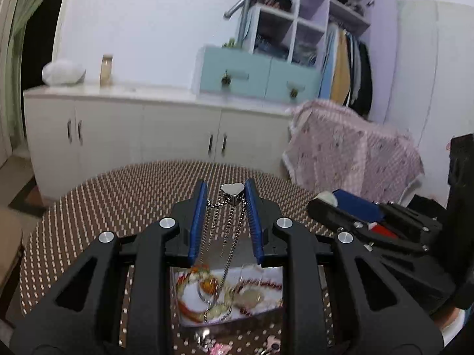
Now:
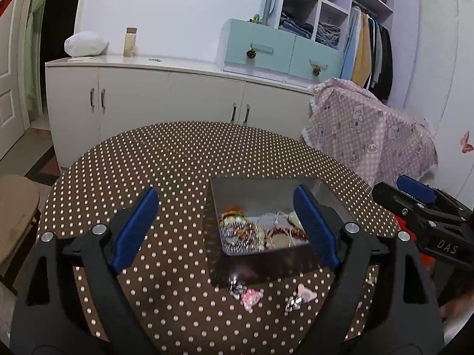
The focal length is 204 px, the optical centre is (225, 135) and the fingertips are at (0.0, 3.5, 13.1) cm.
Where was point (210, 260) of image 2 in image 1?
[179, 316]
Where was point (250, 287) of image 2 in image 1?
[219, 341]
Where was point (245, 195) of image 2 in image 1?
[207, 252]
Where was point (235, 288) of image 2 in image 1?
[204, 343]
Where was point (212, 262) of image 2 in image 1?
[181, 319]
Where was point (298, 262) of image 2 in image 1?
[270, 316]
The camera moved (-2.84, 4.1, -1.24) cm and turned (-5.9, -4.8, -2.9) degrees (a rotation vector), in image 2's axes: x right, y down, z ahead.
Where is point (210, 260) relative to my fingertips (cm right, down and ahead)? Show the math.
In image 1: (179, 316)
Lens distortion: too large to triangulate
Depth ~ 15.7 cm
Right of the camera ~ -1.4 cm
Down from the camera ~ 11.3 cm
From the fingertips = (right, down, depth) - fingertips = (-1.4, 11.3, 15.7) - (0.0, 3.5, 13.1) = (-1.4, 7.8, 2.6) cm
If I closed now, would that point be between the fingertips? no
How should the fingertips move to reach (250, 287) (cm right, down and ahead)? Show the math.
In image 1: (219, 341)
Lens distortion: too large to triangulate
Depth ~ 15.0 cm
Right of the camera ~ 2.3 cm
Down from the camera ~ 14.4 cm
From the fingertips = (right, down, depth) - fingertips = (2.3, 14.4, 15.0) - (0.0, 3.5, 13.1) = (2.3, 10.9, 1.9) cm
If I closed now, would that point be between the fingertips? no
